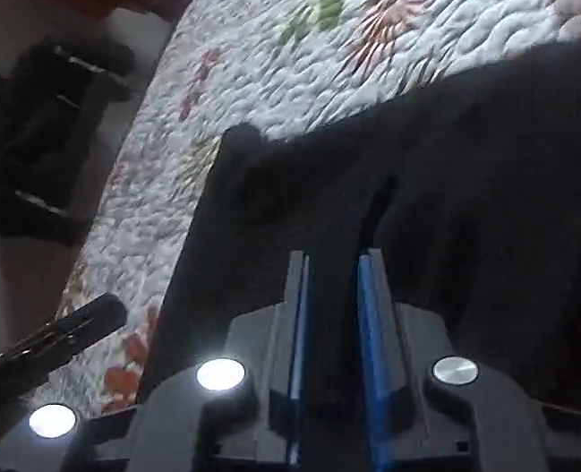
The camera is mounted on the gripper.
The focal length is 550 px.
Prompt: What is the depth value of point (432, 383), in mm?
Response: Around 80 mm

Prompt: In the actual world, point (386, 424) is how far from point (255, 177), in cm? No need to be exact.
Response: Around 27 cm

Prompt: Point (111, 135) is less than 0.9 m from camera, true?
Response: No

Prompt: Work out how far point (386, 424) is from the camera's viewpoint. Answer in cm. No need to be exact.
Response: Around 8 cm

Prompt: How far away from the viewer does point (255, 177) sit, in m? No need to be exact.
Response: Around 0.33 m

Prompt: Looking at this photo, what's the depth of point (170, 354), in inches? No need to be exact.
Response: Around 14 in

